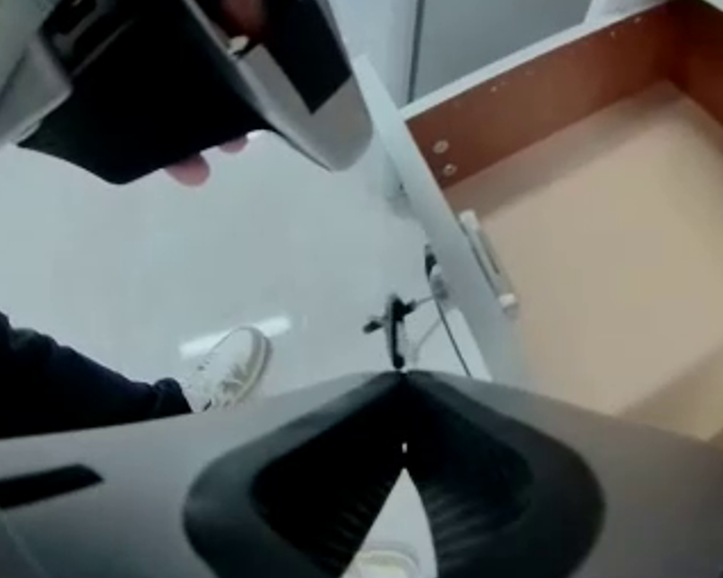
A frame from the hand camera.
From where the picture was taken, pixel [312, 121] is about 96 mm away.
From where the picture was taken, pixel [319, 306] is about 733 mm away.
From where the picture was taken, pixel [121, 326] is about 732 mm away.
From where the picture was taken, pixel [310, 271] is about 768 mm away.
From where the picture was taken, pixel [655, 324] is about 192 mm away.
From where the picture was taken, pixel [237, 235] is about 820 mm away.
